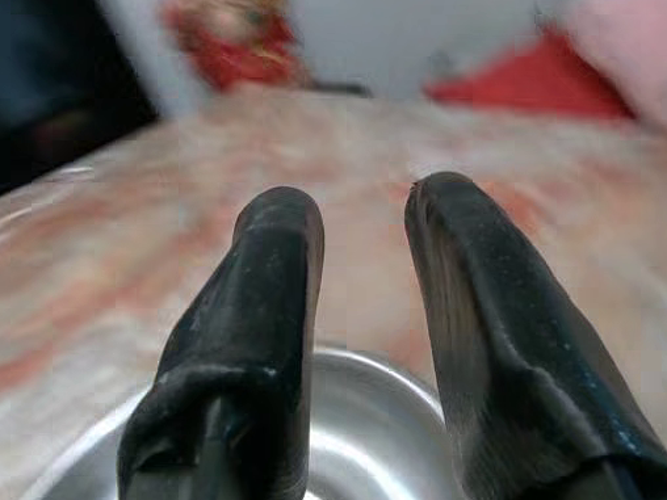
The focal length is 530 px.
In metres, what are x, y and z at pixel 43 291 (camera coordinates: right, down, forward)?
(-0.238, 0.034, 0.436)

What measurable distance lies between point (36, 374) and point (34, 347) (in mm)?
36

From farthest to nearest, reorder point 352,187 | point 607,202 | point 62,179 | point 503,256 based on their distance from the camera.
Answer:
point 62,179 → point 352,187 → point 607,202 → point 503,256

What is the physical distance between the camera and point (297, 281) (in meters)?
0.068

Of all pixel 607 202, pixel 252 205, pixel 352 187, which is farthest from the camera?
pixel 352 187

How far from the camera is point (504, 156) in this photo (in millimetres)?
403

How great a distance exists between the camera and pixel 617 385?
69 mm

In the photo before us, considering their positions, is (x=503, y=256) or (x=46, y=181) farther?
(x=46, y=181)

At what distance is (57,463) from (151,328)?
12.5cm

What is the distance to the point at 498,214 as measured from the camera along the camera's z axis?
0.259 ft

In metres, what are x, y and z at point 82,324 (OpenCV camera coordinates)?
(-0.178, 0.053, 0.376)

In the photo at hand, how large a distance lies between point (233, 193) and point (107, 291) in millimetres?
147

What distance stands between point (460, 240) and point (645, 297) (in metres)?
0.216

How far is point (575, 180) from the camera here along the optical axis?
0.347 metres

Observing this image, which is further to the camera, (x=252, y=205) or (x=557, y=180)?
(x=557, y=180)

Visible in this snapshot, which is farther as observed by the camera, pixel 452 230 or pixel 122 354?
pixel 122 354

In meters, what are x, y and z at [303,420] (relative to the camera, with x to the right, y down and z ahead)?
(-0.004, 0.023, 0.071)

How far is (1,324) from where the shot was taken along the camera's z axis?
409mm

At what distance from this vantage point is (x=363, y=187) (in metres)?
0.426

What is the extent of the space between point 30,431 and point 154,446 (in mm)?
275

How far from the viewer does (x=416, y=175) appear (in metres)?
0.416

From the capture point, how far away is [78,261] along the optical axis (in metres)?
0.466

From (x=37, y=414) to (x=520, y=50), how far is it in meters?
0.860
